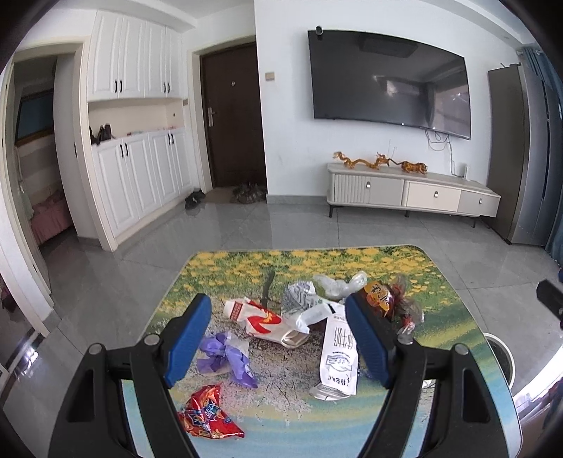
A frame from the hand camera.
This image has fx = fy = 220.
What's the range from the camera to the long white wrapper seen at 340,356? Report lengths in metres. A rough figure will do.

approximately 0.22 metres

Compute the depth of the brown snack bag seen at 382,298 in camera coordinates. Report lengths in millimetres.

approximately 288 millimetres

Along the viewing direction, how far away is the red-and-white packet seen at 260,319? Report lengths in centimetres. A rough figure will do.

approximately 31 centimetres

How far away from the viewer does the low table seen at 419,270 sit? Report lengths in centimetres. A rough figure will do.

approximately 40 centimetres

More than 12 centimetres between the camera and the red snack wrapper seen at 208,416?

yes

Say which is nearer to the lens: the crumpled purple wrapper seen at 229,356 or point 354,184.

the crumpled purple wrapper seen at 229,356

